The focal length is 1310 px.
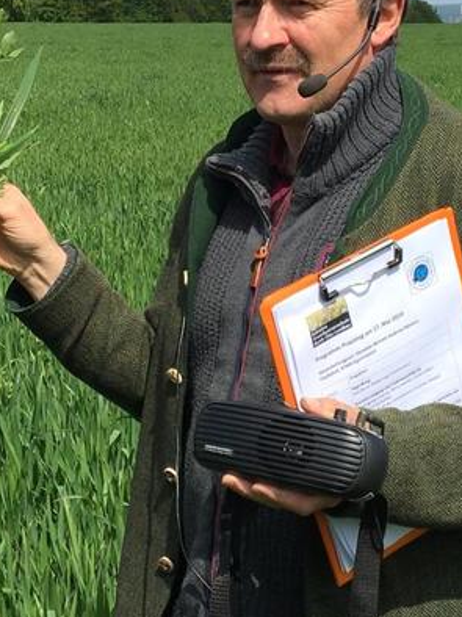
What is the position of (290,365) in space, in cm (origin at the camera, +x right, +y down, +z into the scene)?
(6, 6, 139)

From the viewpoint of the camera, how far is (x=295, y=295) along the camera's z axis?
4.55ft

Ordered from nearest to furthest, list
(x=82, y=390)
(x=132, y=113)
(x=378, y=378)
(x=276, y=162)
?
(x=378, y=378)
(x=276, y=162)
(x=82, y=390)
(x=132, y=113)

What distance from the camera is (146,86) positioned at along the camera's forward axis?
21.5 meters

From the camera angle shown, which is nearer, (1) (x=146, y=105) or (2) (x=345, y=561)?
(2) (x=345, y=561)

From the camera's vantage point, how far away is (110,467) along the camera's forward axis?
3121mm

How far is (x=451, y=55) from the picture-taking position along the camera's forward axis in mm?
33177

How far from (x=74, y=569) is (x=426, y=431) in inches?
50.8

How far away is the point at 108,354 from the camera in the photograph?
181cm

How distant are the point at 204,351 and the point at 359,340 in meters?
0.32

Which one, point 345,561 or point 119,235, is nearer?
point 345,561

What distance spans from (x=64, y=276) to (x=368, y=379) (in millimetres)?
532

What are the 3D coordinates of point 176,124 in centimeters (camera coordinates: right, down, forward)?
(-60, -200, 1438)

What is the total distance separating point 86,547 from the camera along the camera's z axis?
2.58 meters

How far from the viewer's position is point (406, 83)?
1.56m

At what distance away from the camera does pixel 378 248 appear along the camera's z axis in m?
1.38

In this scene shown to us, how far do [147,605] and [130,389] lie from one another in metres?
0.31

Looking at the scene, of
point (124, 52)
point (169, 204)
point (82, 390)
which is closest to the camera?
point (82, 390)

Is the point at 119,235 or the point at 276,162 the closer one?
the point at 276,162

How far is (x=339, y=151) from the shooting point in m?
1.52

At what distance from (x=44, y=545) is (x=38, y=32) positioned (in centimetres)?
4599

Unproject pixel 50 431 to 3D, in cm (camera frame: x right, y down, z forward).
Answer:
(-46, 32, 334)

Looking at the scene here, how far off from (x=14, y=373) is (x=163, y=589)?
7.51 feet
